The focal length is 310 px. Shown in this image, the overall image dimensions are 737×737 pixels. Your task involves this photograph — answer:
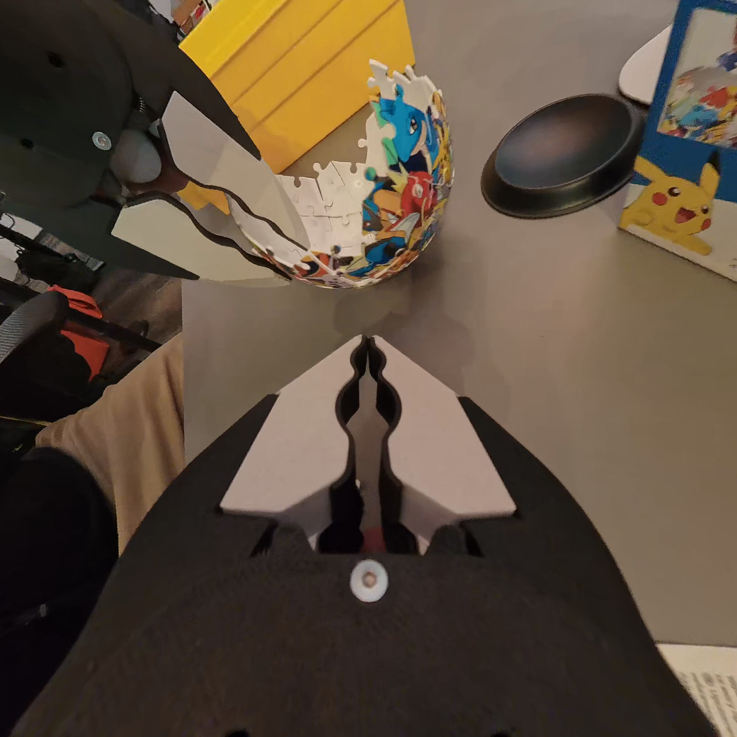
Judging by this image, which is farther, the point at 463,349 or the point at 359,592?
the point at 463,349

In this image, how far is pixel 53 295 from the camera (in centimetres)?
36.2

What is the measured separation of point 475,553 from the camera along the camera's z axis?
0.06m

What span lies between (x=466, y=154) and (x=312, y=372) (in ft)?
0.76

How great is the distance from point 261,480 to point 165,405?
0.32 m

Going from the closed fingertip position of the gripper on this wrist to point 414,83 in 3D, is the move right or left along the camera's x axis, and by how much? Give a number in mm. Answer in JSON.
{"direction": "right", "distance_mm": 20}

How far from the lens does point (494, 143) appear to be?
227 millimetres

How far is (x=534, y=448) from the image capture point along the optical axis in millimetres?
148

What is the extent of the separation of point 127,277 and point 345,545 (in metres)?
2.96

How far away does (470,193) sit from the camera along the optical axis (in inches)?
8.73

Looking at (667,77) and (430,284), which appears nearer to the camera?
(667,77)

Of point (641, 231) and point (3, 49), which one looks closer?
point (3, 49)

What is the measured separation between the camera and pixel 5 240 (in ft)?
9.64

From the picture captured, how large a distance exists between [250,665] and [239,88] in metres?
0.40

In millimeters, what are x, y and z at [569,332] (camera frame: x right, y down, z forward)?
(104, -18, 159)

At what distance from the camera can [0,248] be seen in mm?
2939

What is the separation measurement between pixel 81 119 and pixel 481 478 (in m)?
0.19

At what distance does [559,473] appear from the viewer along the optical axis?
0.459 feet

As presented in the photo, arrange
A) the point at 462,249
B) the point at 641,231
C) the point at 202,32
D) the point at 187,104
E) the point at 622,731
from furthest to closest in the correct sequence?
the point at 202,32 > the point at 462,249 > the point at 641,231 > the point at 187,104 > the point at 622,731

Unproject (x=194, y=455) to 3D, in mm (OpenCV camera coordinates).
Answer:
(-144, 72, 257)

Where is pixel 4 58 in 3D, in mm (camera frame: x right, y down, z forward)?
(-122, -104, 104)

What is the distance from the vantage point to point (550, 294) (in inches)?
6.69

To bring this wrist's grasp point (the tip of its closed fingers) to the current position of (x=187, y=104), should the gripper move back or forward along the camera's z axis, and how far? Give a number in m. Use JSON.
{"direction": "back", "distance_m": 0.019}

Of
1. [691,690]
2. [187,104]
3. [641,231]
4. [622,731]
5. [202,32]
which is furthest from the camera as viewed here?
[202,32]

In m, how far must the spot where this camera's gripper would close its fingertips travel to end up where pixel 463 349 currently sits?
0.06

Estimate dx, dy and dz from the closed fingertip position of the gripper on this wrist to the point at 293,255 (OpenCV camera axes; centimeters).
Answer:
(-4.5, -5.2, 3.1)

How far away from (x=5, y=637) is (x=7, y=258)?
443.8cm
